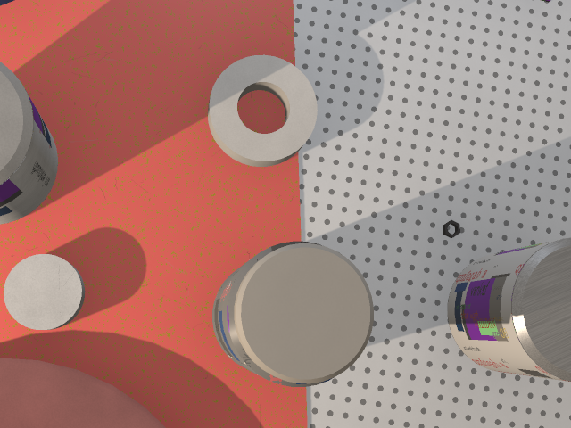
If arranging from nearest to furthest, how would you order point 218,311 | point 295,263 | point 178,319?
1. point 295,263
2. point 218,311
3. point 178,319

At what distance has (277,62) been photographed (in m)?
0.530

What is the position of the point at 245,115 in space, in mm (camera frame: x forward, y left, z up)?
(542, 25, 61)

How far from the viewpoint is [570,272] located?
1.457 ft

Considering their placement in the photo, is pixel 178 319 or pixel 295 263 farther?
pixel 178 319

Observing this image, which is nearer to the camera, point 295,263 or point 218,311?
point 295,263

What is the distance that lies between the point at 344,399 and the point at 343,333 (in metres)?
0.155

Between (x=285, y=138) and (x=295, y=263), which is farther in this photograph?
(x=285, y=138)

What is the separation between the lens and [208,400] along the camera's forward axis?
1.697ft

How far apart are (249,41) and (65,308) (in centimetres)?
19.9

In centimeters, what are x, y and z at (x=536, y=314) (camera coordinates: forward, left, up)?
(43.9, -12.6, -5.0)

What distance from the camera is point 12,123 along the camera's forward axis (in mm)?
413

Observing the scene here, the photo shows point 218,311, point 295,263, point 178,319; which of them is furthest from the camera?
point 178,319

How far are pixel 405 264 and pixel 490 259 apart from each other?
0.056 m

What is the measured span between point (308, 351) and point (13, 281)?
0.642 feet

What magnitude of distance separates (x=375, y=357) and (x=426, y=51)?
0.653 feet

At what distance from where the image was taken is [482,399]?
542mm

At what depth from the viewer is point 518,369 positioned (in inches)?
18.81

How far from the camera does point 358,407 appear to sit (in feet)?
1.741

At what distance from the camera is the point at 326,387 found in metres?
0.529

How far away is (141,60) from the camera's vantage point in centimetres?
53.7

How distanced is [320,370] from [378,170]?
0.648 feet

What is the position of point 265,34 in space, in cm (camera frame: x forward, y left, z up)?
(55.1, 1.3, 11.3)
